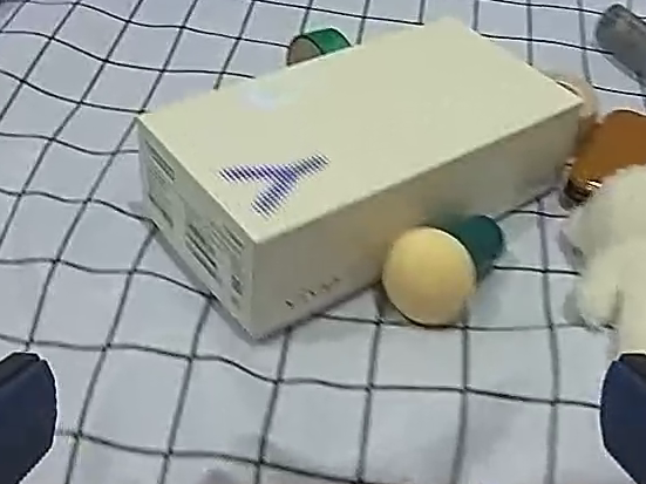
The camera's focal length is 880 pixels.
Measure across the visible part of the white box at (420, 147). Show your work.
True size ≈ 19.6 cm
Edges: (164, 238), (574, 93)
Apparent size = √((574 - 164)² + (238 - 93)²) = 435 px
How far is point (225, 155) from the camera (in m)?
0.339
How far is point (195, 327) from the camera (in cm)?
33.1
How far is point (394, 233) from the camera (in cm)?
34.8
